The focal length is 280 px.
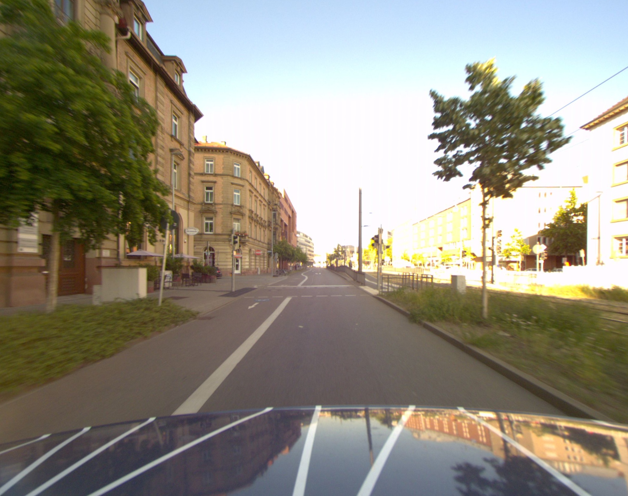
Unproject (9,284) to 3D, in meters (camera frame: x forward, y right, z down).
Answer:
(9.05, -9.82, 1.21)

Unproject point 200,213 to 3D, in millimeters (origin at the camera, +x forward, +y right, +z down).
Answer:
(34861, -14066, -4193)

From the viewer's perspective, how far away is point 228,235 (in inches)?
1382

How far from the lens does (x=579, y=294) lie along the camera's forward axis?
13.1 metres

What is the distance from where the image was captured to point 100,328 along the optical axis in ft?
18.6

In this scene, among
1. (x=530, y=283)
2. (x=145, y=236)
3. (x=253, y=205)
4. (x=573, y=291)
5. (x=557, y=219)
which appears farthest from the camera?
(x=557, y=219)

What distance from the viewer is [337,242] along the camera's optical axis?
54.4 meters

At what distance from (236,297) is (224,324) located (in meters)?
6.05

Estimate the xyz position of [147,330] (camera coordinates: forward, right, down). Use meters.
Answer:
(6.38, -3.87, 1.94)

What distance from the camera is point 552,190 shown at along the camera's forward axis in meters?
49.8

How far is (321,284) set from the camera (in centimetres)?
2174

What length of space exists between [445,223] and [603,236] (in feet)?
180

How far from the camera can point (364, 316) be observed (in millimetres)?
8541

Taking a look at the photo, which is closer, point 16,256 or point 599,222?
point 16,256

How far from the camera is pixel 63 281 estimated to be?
38.2ft

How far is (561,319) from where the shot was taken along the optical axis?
5390mm

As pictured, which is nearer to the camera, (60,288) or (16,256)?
(16,256)

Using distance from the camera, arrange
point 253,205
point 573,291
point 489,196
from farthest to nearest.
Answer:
point 253,205 > point 573,291 > point 489,196

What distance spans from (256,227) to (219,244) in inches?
347

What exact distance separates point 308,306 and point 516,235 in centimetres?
4538

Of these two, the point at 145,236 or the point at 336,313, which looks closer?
the point at 145,236

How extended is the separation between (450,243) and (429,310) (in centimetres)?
7513

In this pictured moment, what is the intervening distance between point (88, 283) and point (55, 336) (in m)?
9.51
